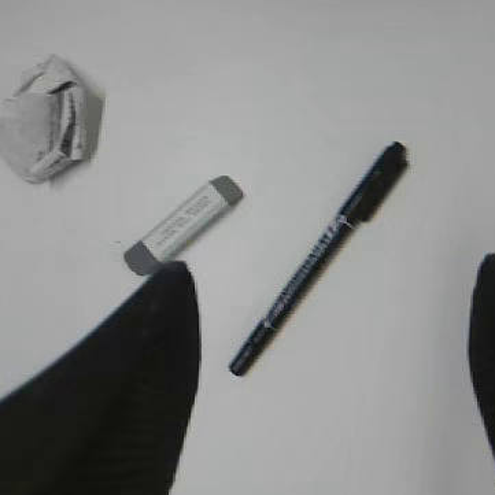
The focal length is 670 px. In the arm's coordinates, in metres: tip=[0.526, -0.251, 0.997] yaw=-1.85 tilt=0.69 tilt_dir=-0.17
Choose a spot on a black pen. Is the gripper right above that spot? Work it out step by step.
Black pen: pixel (387, 169)
Going straight down, the gripper lands at: (368, 336)
Gap right in the picture ≈ 0.012 m
Gap up in the picture ≈ 0.081 m
Picture right, in the arm's axes = (cos(yaw), sin(yaw)) = (cos(-1.85), sin(-1.85)) = (-0.276, -0.961)
Picture up, in the arm's axes = (-sin(yaw), cos(yaw)) = (0.961, -0.276)
Move = gap right · picture right + gap up · picture up = 0.012 · (-0.276, -0.961) + 0.081 · (0.961, -0.276) = (0.075, -0.034) m
New position = tip + move = (0.526, -0.251) + (0.075, -0.034) = (0.601, -0.285) m
Distance to move = √(0.075² + (-0.034)²) = 0.082 m
Lined up (within 0.02 m)? 0.082 ≥ 0.02, so no
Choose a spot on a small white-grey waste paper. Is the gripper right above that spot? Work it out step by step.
Small white-grey waste paper: pixel (45, 128)
Going straight down, the gripper lands at: (368, 336)
Gap right in the picture ≈ -0.160 m
Gap up in the picture ≈ 0.104 m
Picture right, in the arm's axes = (cos(yaw), sin(yaw)) = (cos(-1.85), sin(-1.85)) = (-0.276, -0.961)
Picture up, in the arm's axes = (-sin(yaw), cos(yaw)) = (0.961, -0.276)
Move = gap right · picture right + gap up · picture up = -0.160 · (-0.276, -0.961) + 0.104 · (0.961, -0.276) = (0.144, 0.125) m
New position = tip + move = (0.526, -0.251) + (0.144, 0.125) = (0.670, -0.126) m
Distance to move = √(0.144² + 0.125²) = 0.191 m
Lined up (within 0.02 m)? 0.191 ≥ 0.02, so no
